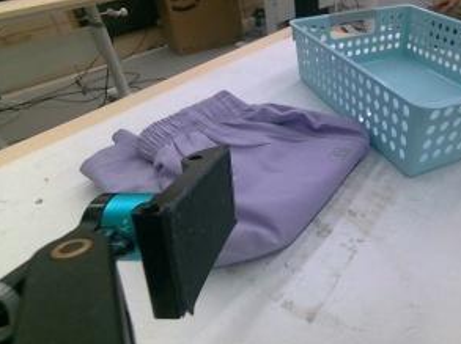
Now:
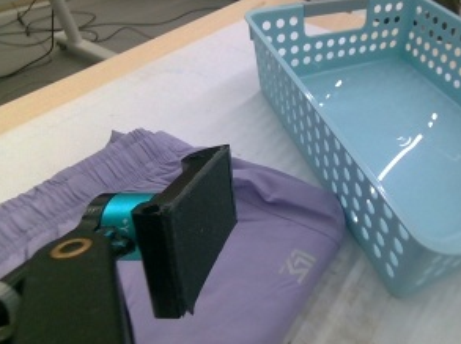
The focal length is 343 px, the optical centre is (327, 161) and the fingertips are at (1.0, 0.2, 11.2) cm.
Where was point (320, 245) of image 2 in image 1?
[353, 145]
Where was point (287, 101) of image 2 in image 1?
[323, 73]
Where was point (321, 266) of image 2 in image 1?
[355, 155]
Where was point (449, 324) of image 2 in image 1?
[446, 188]
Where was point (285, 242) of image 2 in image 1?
[328, 146]
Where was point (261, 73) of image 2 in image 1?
[301, 62]
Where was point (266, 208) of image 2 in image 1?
[313, 133]
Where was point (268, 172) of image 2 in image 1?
[314, 112]
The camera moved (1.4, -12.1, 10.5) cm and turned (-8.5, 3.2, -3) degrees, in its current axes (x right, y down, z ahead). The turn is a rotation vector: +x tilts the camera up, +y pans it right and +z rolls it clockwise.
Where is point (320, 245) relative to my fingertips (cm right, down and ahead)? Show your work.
In image 1: (353, 145)
Lens distortion: small
Without the rotation = (353, 145) rotated by (8.5, -3.2, 3) degrees = (336, 94)
Shift in y = 94 − 245 = -151 px
Pixels from centre = 94 − 161 = -67 px
Depth = (focal length × move down − pixels from centre × move ahead) / shift = (343 × (-12.1) − (-67) × 10.5) / (-151) = (-4150.3 − (-703.5)) / (-151) = -3446.8 / (-151) = 22.8 cm
Right of the camera = (x − centre x) × depth / focal length = (320 − 327) × 22.8 / 343 = -0.5 cm
Down from the camera = (y − centre y) × depth / focal length = (245 − 161) × 22.8 / 343 = 5.6 cm
From the fingertips = (right, down, depth) − fingertips = (-0.5, 5.6, 22.8) − (1.0, 0.2, 11.2) = (-1.5, 5.4, 11.6) cm
Between the fingers? no
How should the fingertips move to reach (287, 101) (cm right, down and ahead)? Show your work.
In image 1: (323, 73)
Lens distortion: small
Without the rotation = (323, 73) rotated by (8.5, -3.2, 3) degrees = (309, 15)
Shift in y = 15 − 101 = -86 px
Pixels from centre = 15 − 161 = -146 px
Depth = (focal length × move down − pixels from centre × move ahead) / shift = (343 × (-12.1) − (-146) × 10.5) / (-86) = (-4150.3 − (-1533)) / (-86) = -2617.3 / (-86) = 30.4 cm
Right of the camera = (x − centre x) × depth / focal length = (287 − 327) × 30.4 / 343 = -3.5 cm
Down from the camera = (y − centre y) × depth / focal length = (101 − 161) × 30.4 / 343 = -5.3 cm
From the fingertips = (right, down, depth) − fingertips = (-3.5, -5.3, 30.4) − (1.0, 0.2, 11.2) = (-4.5, -5.5, 19.2) cm
Between the fingers? no
